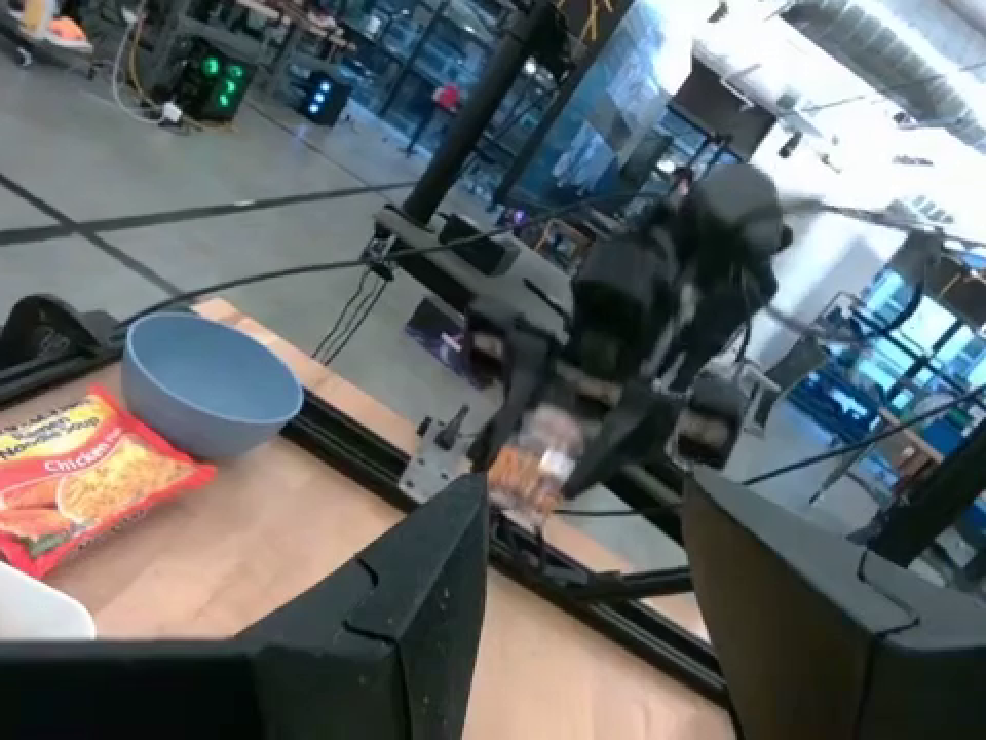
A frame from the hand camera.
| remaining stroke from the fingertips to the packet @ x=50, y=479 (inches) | 11 |
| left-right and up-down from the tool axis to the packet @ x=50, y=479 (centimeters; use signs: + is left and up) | +31, -15 |
